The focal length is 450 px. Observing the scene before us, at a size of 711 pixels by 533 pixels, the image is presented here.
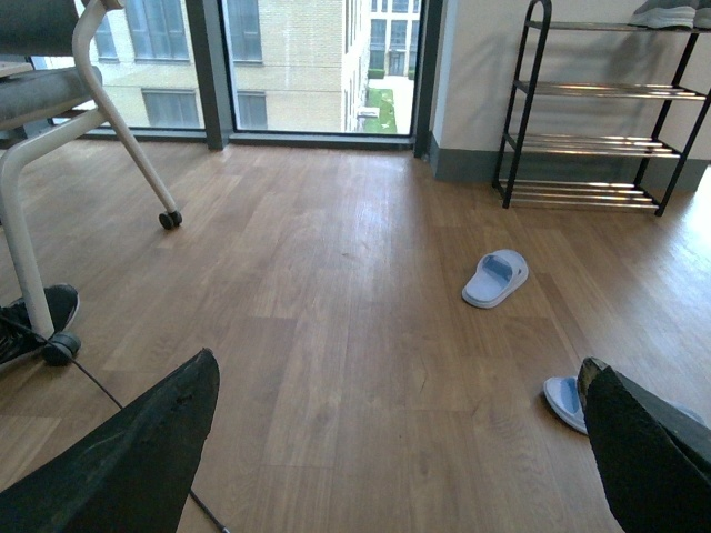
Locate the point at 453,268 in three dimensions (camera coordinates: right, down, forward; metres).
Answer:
(0.234, -0.011, 1.053)

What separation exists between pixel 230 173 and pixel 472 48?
92.0cm

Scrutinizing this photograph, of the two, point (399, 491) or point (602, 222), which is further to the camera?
point (602, 222)

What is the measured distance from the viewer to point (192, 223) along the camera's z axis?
1248 millimetres

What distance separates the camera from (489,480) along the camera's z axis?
600mm

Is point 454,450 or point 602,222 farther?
point 602,222

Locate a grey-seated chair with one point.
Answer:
(39, 93)

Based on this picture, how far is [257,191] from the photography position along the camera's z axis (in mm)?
1463

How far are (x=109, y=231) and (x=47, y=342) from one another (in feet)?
1.725

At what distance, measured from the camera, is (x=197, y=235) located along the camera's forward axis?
1180 mm

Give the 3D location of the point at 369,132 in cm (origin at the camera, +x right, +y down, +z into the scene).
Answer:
(6.7, -65.5, 207.1)

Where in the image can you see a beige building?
(301, 61)

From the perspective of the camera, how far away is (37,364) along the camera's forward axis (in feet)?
2.512

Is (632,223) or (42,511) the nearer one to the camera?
(42,511)

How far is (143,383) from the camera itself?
72.7 cm

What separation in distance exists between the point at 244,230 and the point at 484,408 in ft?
2.598

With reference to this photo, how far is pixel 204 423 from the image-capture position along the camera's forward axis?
9.1 centimetres

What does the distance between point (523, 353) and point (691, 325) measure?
0.377m

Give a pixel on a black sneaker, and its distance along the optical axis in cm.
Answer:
(23, 319), 76.7 cm

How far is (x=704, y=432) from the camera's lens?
0.074 meters
